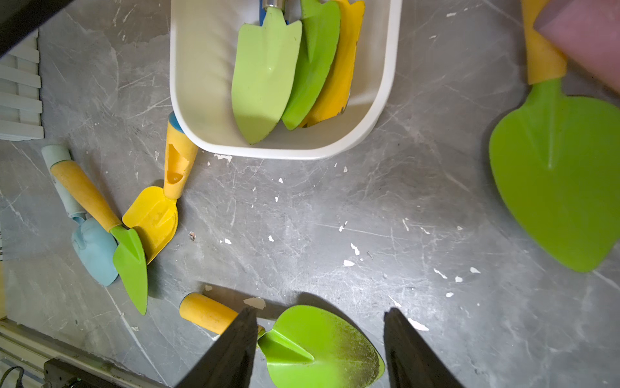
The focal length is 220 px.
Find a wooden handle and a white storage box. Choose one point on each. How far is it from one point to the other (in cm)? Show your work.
Wooden handle: pixel (181, 150), depth ≈ 18.6 cm
White storage box: pixel (205, 23), depth ≈ 18.2 cm
Offset in the image plane ≈ 10.0 cm
Depth offset = 18.6 − 18.2 = 0.4 cm
Total distance = √(offset in the image plane² + depth offset²) = √(10.0² + 0.4²) = 10.0 cm
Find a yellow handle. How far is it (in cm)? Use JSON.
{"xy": [65, 170], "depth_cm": 27.7}
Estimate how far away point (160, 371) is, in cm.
28.4
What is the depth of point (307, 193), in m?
0.206
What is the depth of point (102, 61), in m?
0.292
